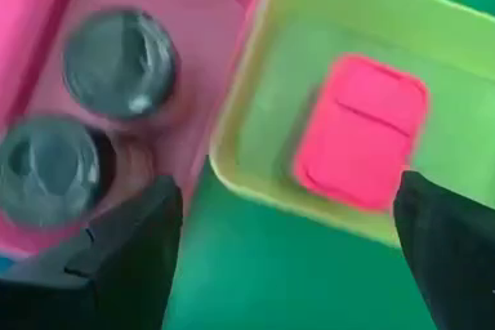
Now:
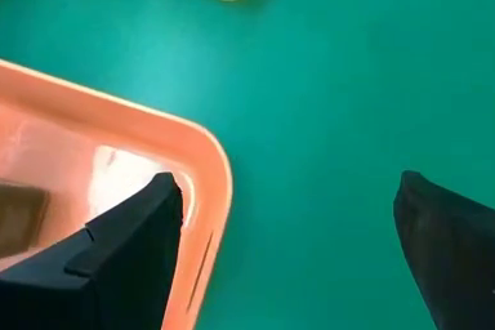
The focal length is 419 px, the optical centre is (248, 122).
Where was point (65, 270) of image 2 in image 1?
on the gripper
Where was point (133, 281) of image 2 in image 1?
on the gripper
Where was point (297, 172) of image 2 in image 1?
out of view
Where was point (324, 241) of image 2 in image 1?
out of view
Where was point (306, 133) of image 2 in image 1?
out of view
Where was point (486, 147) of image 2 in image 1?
out of view
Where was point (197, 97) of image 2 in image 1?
out of view
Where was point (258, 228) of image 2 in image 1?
out of view
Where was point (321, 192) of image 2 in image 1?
out of view
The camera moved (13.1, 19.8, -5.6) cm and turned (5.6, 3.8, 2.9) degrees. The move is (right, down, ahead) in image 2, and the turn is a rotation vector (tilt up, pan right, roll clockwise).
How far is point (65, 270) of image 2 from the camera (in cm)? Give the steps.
Same point in image 1: it moves with the camera, so can't triangulate
Depth ≈ 5.9 cm
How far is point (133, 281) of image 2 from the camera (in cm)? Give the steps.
Same point in image 1: it moves with the camera, so can't triangulate
Depth ≈ 7.2 cm
